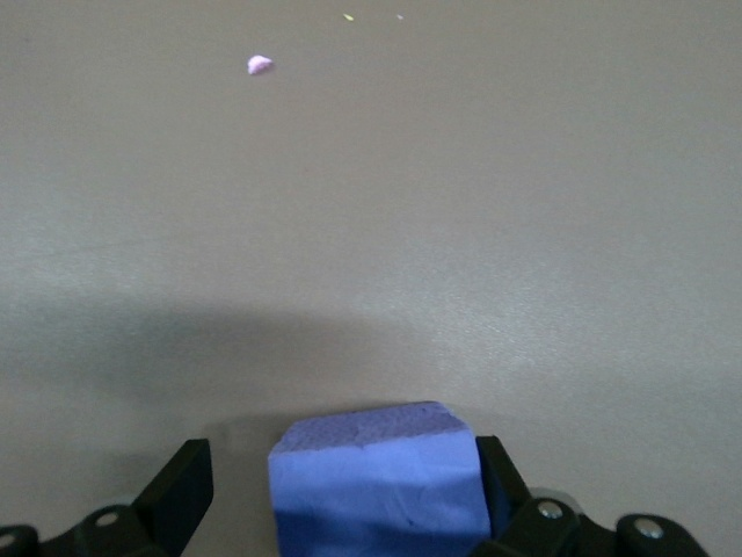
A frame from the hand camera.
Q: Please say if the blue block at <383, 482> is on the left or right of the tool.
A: right
